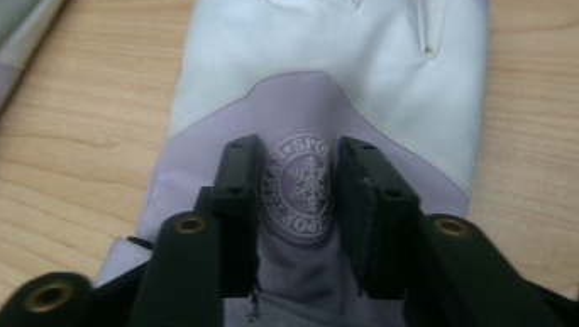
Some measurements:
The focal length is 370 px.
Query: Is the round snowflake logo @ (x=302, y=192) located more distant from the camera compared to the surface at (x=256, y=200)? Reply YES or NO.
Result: YES
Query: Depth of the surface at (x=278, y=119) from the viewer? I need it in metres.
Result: ~0.107 metres
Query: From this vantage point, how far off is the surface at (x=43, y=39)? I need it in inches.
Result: ~7.0 inches
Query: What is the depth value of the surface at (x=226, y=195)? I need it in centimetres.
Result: ~7.3 centimetres
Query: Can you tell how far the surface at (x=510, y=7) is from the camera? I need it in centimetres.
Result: ~16.6 centimetres
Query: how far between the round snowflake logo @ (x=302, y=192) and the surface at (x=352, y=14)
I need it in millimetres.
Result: ~71 millimetres
